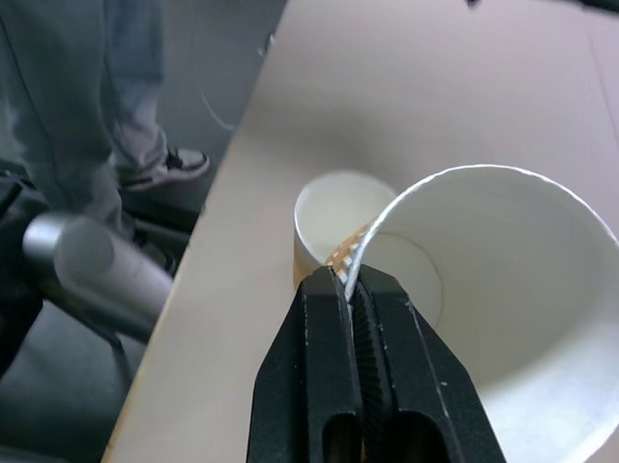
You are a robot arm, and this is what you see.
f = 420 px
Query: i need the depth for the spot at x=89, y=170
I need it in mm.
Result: 782
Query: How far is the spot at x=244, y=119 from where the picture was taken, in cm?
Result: 39.2
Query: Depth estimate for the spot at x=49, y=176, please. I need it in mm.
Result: 755
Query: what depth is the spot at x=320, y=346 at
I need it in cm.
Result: 6.5
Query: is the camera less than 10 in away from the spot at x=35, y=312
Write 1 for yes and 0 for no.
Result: 0
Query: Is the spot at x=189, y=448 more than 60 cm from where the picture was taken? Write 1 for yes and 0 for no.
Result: 0
